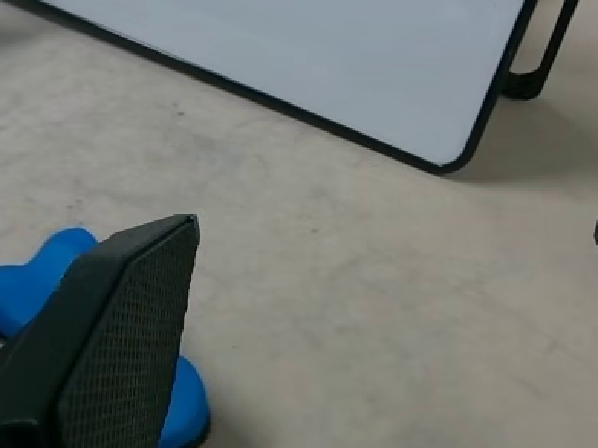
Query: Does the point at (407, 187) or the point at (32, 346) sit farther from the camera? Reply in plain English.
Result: The point at (407, 187) is deeper.
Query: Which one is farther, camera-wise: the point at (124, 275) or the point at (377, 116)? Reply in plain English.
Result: The point at (377, 116), it's more distant.
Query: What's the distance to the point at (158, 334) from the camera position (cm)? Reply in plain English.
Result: 8.7 centimetres, roughly.
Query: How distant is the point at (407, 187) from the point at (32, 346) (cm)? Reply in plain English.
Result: The distance is about 18.1 centimetres.
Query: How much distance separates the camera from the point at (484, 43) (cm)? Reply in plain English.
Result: Looks like 19.9 centimetres.
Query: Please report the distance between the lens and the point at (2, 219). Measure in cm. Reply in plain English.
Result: It's about 20.1 centimetres away.
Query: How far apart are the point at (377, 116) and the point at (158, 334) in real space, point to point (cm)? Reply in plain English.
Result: 16.3 centimetres or so.
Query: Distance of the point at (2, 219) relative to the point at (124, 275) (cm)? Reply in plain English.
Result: ~14.7 centimetres
